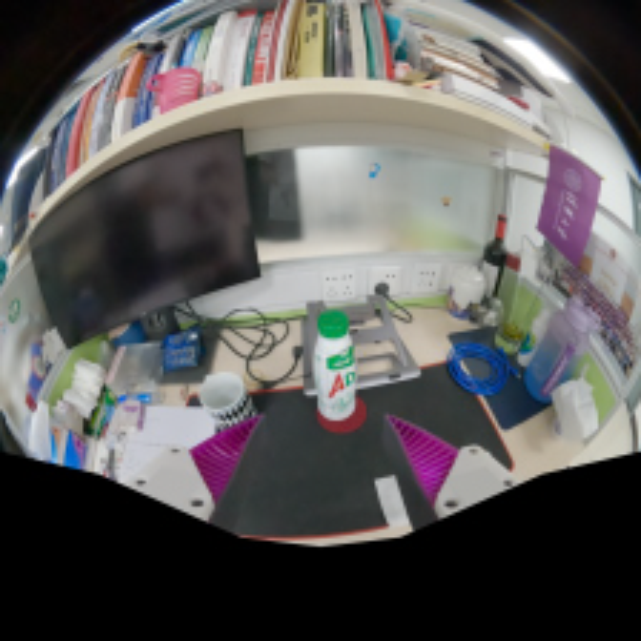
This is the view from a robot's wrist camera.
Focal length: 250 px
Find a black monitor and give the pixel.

(144, 230)

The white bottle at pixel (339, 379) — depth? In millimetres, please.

It's about 337 mm away.

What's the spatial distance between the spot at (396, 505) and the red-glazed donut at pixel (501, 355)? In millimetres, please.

The camera can't see the red-glazed donut from here.

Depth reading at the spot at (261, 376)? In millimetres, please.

It's about 495 mm away.

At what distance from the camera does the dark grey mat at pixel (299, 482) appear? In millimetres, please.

It's about 311 mm away.

